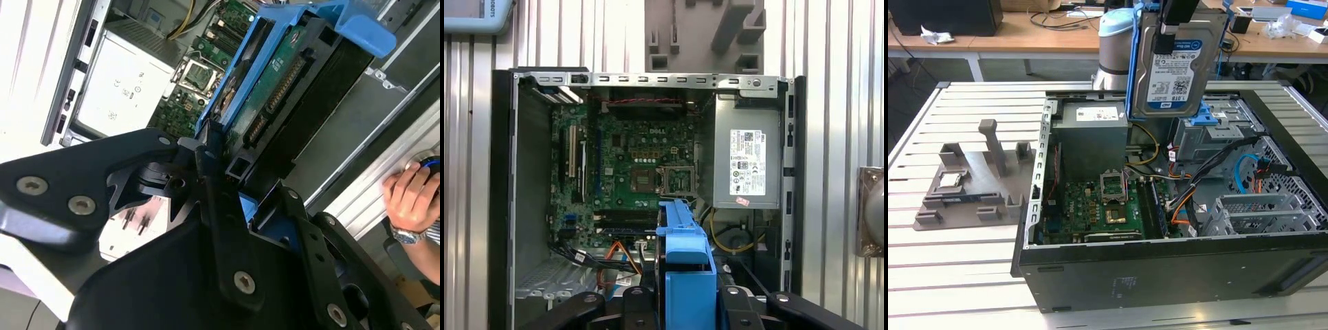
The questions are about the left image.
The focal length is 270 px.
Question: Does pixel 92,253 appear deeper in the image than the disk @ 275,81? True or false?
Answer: False

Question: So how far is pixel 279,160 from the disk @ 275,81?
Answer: 34 mm

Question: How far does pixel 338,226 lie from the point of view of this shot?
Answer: 119 mm

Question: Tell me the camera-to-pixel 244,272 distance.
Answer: 69 mm

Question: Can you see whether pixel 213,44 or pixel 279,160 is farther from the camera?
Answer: Pixel 213,44

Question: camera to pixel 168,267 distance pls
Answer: 69 mm

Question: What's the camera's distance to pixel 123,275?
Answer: 62 mm

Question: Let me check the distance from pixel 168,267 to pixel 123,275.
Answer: 11 mm

